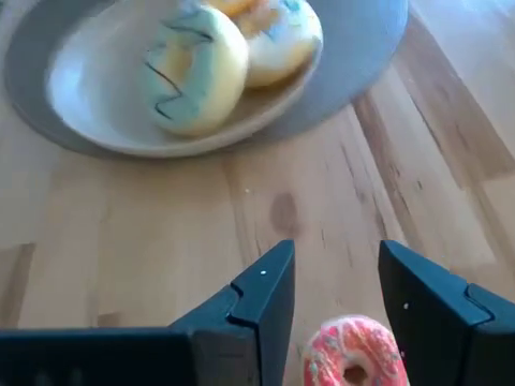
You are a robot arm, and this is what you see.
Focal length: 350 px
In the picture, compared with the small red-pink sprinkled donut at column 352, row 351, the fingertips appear higher.
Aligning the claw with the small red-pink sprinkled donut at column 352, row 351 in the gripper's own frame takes 0.9 centimetres to the right and 6.6 centimetres down.
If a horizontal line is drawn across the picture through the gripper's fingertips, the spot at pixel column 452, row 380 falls below it.
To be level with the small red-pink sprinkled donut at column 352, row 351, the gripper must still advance 2.7 centimetres.
